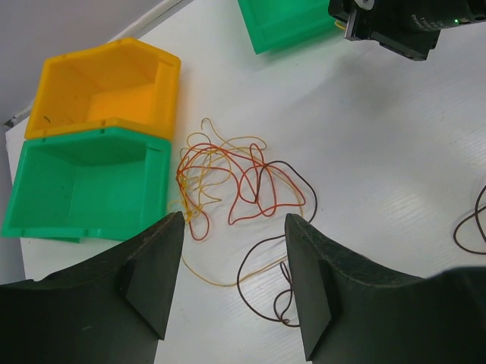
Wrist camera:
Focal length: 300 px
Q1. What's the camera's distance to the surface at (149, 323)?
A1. 0.098 metres

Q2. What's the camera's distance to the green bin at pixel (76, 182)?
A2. 0.420 metres

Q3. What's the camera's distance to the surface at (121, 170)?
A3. 0.403 metres

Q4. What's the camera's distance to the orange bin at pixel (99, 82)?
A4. 0.431 metres

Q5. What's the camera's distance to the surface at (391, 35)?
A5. 0.219 metres

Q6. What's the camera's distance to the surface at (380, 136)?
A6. 0.310 metres

